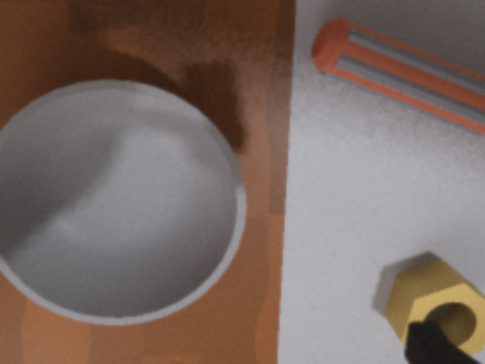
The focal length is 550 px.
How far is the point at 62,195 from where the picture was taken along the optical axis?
19.3 centimetres

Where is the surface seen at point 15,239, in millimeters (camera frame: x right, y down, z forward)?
(-78, 20, 184)

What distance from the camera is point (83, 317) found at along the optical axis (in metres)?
0.192

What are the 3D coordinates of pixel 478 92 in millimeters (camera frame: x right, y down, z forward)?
(75, -29, 185)

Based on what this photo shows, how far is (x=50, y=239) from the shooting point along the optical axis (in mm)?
194

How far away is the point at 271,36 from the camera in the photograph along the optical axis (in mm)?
186

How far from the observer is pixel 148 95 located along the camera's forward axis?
0.165 metres

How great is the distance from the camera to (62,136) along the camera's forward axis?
183 mm

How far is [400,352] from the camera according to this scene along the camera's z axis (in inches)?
9.66

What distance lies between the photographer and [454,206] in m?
0.222

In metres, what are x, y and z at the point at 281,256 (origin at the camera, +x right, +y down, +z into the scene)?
(0.015, 0.028, 0.220)

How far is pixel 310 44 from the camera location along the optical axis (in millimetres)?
189
